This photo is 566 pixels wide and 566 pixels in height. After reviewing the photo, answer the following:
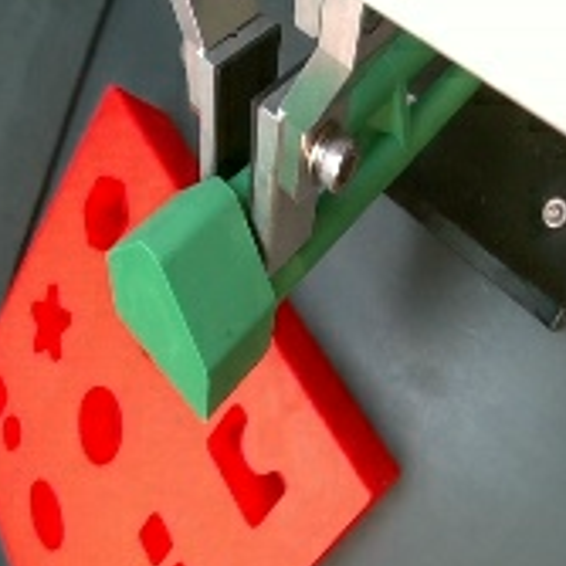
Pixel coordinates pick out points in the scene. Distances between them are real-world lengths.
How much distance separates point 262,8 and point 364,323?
0.509 ft

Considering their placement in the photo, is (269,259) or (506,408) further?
(506,408)

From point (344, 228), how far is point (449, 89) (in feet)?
0.221

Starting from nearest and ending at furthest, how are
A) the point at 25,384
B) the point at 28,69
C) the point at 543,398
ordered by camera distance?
the point at 543,398, the point at 25,384, the point at 28,69

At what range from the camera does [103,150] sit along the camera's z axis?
31.3 centimetres

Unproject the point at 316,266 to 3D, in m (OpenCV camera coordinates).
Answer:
(0.018, -0.007, 0.301)

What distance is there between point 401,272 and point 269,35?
0.150 m

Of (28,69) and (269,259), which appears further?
(28,69)

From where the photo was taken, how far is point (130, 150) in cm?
30.3

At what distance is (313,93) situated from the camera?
0.402ft

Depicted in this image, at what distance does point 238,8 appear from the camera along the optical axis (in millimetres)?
149

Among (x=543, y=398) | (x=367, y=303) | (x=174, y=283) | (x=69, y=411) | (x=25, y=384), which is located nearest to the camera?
(x=174, y=283)

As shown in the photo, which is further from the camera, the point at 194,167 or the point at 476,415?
the point at 194,167

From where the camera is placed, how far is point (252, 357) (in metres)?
0.157

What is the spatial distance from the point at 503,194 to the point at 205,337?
0.172 metres

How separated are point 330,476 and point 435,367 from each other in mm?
70

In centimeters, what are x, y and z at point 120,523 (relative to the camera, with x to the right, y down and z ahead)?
(-9.4, 10.5, 29.4)

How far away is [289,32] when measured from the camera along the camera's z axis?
31.6 centimetres

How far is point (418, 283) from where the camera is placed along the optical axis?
0.906 feet

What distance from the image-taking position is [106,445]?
12.74 inches

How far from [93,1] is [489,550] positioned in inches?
14.09

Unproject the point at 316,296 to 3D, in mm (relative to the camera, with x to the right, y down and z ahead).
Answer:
(18, 6, 300)

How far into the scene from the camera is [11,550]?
1.109 ft
